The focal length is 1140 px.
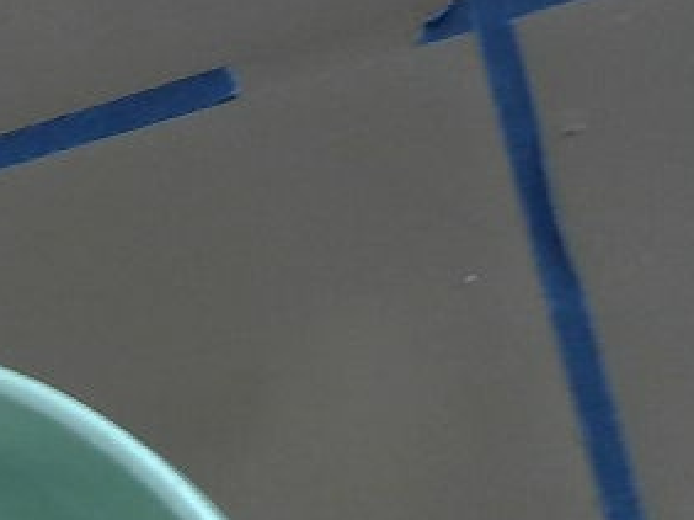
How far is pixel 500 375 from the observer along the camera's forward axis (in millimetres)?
305

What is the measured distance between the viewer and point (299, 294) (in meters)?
0.32

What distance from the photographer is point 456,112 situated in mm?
304

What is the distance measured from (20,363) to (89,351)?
23mm

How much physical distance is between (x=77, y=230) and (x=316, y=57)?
8.6 cm

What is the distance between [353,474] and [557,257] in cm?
8.0

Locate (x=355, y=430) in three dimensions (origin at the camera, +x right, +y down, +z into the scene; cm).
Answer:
(0.2, 4.6, 31.3)

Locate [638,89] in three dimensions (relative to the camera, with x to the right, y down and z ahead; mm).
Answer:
(74, -43, 295)

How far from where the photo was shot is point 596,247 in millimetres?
298

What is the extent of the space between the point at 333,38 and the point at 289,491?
0.13 m

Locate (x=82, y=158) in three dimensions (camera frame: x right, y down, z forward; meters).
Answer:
(-0.077, -0.029, 0.327)

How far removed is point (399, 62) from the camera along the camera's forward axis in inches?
12.08

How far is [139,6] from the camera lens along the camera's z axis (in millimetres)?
321

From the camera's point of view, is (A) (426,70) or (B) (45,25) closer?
(A) (426,70)

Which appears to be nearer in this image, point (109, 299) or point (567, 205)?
point (567, 205)

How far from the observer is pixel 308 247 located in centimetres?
31.4

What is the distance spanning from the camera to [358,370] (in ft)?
1.02

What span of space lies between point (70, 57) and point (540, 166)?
138 mm

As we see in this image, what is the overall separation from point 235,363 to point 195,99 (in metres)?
0.07

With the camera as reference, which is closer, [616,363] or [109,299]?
[616,363]

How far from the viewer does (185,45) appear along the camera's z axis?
0.32m
